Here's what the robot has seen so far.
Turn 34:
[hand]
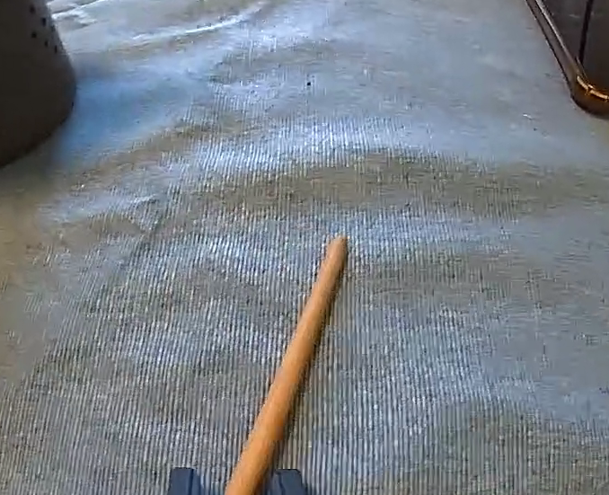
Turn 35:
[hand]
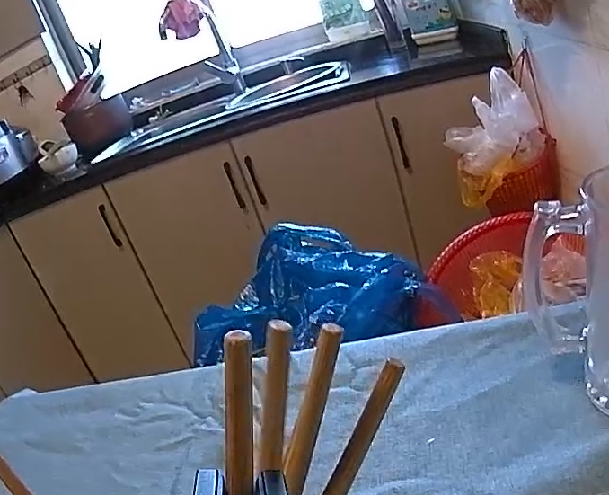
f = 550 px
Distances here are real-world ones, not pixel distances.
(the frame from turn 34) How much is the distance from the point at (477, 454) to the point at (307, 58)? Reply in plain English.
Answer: Straight-line distance, the point at (477, 454) to the point at (307, 58): 16.5 cm.
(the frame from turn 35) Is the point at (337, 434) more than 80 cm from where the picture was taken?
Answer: No
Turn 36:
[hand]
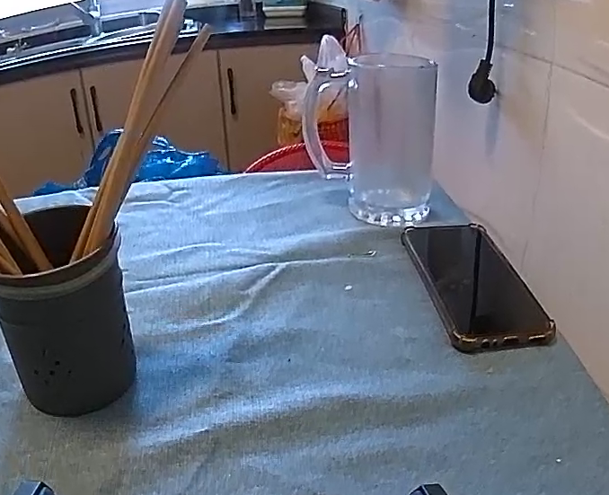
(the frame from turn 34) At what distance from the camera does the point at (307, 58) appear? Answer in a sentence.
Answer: Seen from the camera, the point at (307, 58) lies at a depth of 22.0 cm.
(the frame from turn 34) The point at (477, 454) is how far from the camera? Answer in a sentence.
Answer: The estimated depth of the point at (477, 454) from the camera is 12.5 cm.
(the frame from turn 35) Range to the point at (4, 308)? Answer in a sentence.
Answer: Along the camera's viewing axis, the point at (4, 308) is 137.0 cm out.
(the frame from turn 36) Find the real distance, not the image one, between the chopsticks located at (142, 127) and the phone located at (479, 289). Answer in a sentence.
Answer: As the crow flies, the chopsticks located at (142, 127) to the phone located at (479, 289) is 26.7 cm.
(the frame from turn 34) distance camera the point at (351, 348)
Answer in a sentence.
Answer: Relative to the camera, the point at (351, 348) sits at a depth of 14.4 cm.
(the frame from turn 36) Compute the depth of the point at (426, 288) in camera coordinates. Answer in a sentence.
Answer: The camera sees the point at (426, 288) at a depth of 41.8 cm.
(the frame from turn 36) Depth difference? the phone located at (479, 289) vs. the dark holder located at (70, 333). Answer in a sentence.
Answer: The phone located at (479, 289) sits deeper in the scene than the dark holder located at (70, 333), by 13.5 cm.
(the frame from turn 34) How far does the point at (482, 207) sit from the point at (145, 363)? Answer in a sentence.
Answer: Going straight from the point at (145, 363) to the point at (482, 207) covers 11.4 cm.
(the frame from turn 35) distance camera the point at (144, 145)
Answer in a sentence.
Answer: Seen from the camera, the point at (144, 145) lies at a depth of 144.2 cm.
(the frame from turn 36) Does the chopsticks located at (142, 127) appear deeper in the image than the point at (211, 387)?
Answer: No
